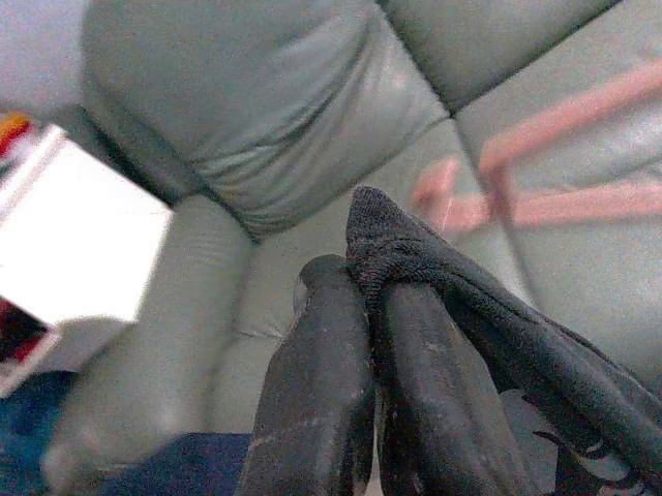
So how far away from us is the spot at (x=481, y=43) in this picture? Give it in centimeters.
69.4 cm
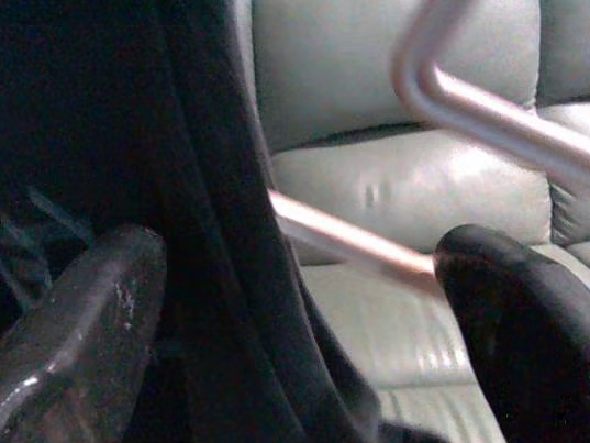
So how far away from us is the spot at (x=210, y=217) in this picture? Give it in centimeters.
9.4 cm
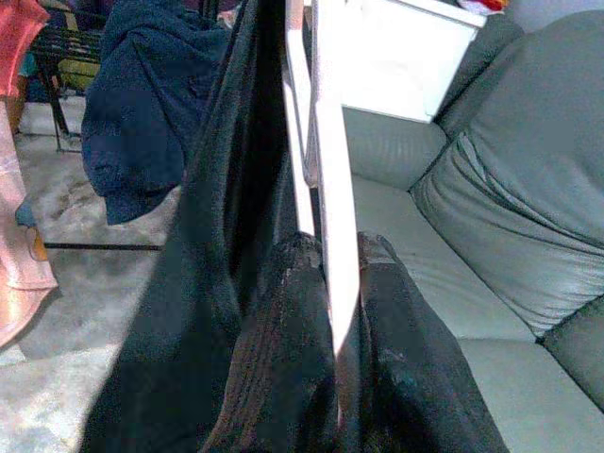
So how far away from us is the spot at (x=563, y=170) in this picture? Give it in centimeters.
73.7 cm
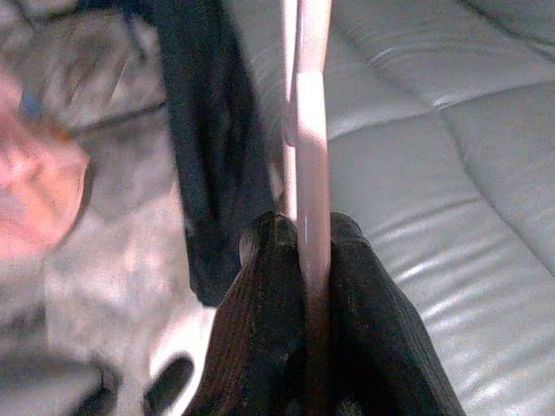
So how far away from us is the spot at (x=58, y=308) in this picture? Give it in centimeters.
82.8 cm
